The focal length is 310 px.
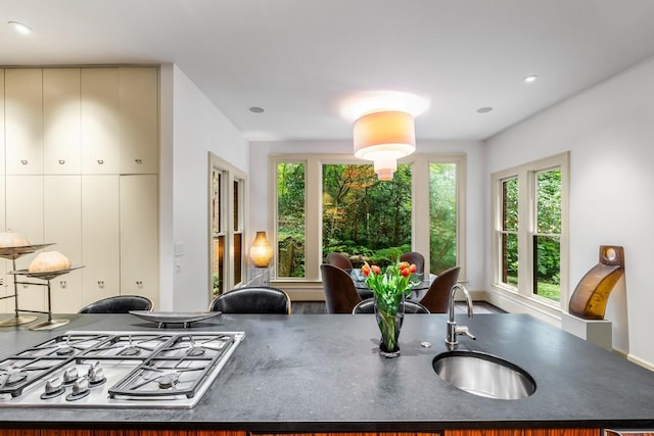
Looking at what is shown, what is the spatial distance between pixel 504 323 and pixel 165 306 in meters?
2.66

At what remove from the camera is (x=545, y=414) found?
35.9 inches

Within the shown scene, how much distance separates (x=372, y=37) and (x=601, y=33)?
169cm

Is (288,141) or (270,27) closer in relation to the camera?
(270,27)

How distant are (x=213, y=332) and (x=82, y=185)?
7.30ft

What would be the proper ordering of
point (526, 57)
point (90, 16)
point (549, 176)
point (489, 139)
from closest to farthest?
point (90, 16) → point (526, 57) → point (549, 176) → point (489, 139)

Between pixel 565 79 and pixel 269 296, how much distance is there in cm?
350

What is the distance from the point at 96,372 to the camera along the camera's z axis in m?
1.06

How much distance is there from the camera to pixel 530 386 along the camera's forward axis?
115 centimetres

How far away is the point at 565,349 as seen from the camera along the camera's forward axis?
1382mm

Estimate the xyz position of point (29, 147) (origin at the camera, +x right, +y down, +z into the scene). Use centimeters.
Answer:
(-267, -63, 281)

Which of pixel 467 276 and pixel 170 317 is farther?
pixel 467 276

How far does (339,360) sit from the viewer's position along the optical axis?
1258 mm

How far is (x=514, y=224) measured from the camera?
4859 mm

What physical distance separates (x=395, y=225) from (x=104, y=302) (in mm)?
4525

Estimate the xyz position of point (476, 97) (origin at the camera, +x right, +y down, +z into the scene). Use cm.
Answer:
(171, -138, 357)

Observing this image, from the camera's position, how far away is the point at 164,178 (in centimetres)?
277

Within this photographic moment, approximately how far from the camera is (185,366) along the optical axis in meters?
1.17

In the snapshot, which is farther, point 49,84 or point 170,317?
point 49,84

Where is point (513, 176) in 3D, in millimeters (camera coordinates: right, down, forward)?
(2857, -642, 4793)

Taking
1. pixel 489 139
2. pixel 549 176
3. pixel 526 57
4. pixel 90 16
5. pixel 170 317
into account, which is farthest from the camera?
pixel 489 139

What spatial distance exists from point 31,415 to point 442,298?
2879 mm

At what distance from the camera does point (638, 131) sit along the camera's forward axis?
283 centimetres
